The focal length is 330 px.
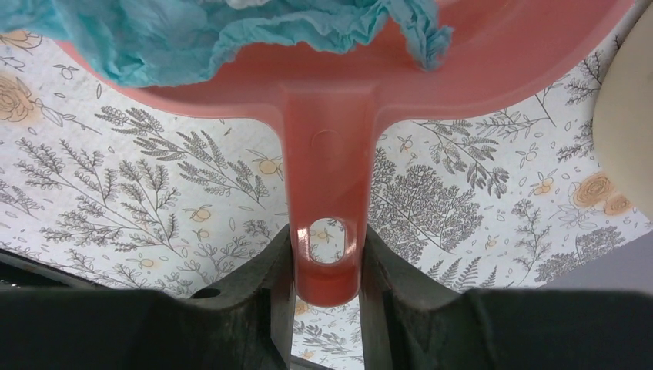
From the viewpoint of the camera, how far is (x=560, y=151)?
0.242 meters

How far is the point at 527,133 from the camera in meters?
0.227

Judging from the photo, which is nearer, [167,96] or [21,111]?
[167,96]

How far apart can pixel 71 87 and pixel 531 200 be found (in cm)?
32.0

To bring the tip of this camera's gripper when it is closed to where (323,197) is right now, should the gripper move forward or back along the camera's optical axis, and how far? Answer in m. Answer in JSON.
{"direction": "back", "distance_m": 0.046}

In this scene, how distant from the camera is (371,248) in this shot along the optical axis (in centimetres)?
10.8

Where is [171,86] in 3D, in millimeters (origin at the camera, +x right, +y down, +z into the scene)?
(-41, -27, 86)

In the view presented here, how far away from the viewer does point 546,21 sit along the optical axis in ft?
0.283

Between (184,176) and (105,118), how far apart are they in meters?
0.053

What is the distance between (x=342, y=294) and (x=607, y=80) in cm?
20.7

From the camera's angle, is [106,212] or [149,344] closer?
[149,344]

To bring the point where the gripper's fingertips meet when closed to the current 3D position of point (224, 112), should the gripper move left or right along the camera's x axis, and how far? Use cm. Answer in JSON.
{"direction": "left", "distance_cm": 2.8}

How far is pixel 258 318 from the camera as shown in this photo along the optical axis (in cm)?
6.3

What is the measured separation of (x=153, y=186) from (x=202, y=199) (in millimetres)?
31

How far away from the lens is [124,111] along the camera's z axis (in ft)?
0.588

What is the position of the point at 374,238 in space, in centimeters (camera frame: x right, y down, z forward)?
(1.6, 1.8, 11.9)

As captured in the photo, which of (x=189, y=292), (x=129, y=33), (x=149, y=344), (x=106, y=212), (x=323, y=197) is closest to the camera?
(x=149, y=344)

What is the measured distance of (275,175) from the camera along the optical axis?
220mm

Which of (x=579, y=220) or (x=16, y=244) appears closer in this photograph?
(x=16, y=244)

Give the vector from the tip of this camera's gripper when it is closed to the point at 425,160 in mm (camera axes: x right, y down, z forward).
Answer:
(67, -38, 81)

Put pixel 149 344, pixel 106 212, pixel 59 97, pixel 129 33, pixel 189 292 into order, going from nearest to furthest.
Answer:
pixel 149 344, pixel 129 33, pixel 59 97, pixel 106 212, pixel 189 292

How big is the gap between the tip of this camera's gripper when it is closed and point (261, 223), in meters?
0.109

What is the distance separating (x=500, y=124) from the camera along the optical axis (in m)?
0.219

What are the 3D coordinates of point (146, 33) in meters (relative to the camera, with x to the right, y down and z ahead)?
(-0.042, -0.035, 0.075)

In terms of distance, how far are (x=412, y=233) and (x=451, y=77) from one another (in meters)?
0.199

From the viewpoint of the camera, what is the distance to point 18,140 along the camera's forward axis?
0.181 m

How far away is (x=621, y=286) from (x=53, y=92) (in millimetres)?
556
